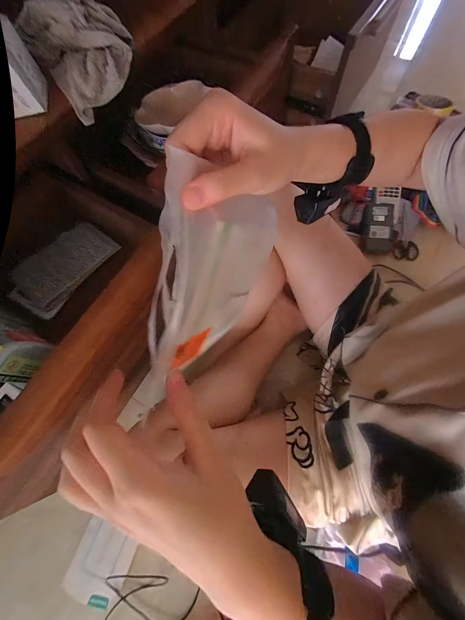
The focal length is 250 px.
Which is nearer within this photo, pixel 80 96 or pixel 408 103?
pixel 80 96

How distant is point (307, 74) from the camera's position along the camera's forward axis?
513mm

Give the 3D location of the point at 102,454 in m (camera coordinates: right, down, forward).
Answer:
(-0.072, 0.080, 0.145)

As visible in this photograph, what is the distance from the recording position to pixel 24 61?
0.959 feet

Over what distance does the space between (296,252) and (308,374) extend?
0.272 meters

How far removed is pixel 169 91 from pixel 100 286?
477mm

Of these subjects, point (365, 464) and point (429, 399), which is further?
point (365, 464)

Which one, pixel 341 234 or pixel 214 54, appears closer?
pixel 341 234

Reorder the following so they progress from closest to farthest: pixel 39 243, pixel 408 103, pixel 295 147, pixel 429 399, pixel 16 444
pixel 295 147, pixel 429 399, pixel 16 444, pixel 39 243, pixel 408 103

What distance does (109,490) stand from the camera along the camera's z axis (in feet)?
0.458

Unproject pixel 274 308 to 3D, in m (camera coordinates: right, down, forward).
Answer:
(0.090, -0.005, 0.531)

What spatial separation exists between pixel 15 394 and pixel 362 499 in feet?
1.734

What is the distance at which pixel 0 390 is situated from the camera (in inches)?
14.91

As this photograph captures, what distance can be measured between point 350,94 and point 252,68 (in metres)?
0.414

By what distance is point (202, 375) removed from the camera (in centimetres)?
44.4

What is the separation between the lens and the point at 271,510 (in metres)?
0.214

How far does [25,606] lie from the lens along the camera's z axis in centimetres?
45.9

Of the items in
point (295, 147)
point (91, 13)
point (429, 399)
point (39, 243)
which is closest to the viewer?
point (295, 147)

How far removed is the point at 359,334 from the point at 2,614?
0.762m

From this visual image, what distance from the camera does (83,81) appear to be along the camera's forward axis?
0.344m

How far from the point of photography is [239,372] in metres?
0.476

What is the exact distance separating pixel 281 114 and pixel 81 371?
0.713 metres

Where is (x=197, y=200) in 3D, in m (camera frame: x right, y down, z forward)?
(-0.023, -0.071, 0.161)
